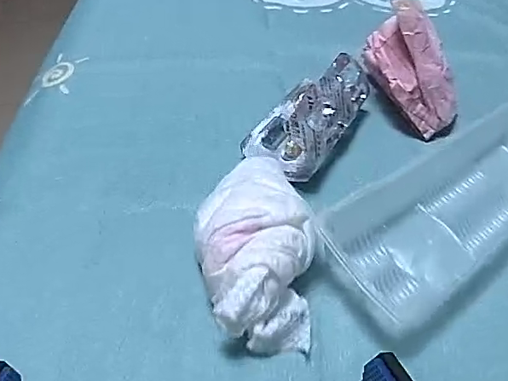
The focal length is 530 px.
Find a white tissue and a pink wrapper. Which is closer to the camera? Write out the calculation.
White tissue: at (256, 231), depth ≈ 17.6 cm
Pink wrapper: at (402, 58), depth ≈ 23.7 cm
Comparison: 17.6 < 23.7
Closer: white tissue
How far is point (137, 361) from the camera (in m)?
0.176
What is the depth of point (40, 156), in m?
0.250
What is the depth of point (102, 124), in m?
0.262
